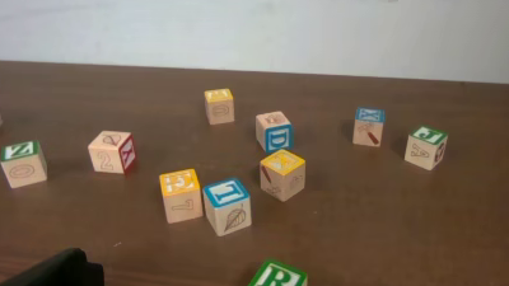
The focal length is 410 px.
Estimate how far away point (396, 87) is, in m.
0.595
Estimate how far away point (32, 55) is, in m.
0.647
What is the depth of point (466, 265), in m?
0.313
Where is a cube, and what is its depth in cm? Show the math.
Position in the image: (227, 200)
Endpoints: (219, 181), (236, 231)
Size in the image = sqrt((236 - 219)^2 + (231 - 181)^2) = 53 px
Real size ≈ 4.3 cm
Distance from the camera = focal length * real size / size in the image = 410 * 4.3 / 53 = 33.3 cm
